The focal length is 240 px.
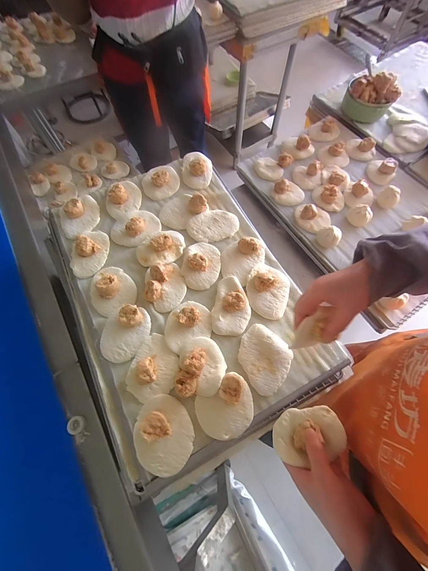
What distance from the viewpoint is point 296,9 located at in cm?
109.0

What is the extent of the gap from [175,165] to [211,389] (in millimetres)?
537

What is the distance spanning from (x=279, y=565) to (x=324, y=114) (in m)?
1.798

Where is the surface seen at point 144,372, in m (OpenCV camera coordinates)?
(-0.112, 0.141, 0.383)

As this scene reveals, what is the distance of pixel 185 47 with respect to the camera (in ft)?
2.458

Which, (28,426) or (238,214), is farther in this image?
(28,426)

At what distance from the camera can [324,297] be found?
33.3 centimetres

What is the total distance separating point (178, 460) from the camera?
1.190ft

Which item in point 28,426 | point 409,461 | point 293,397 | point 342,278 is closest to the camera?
point 409,461

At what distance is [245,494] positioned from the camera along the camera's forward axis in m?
1.031

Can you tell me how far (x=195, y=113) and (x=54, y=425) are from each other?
4.174 ft

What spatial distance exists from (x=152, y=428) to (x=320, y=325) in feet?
0.968

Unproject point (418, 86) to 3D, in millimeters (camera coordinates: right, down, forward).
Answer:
(755, -733, 870)

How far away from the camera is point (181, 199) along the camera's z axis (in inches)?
22.01

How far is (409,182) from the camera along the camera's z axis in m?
0.677

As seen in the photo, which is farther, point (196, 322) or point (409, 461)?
point (196, 322)

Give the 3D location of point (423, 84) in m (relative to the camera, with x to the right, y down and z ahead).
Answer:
(0.777, -0.743, 0.872)

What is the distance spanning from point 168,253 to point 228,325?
19.9 centimetres

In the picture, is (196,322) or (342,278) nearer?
(342,278)

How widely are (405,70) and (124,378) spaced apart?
1400 millimetres

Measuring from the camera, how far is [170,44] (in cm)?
72.1

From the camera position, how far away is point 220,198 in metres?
0.559

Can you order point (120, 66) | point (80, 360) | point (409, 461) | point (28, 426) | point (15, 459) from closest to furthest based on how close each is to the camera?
point (409, 461) < point (80, 360) < point (15, 459) < point (28, 426) < point (120, 66)
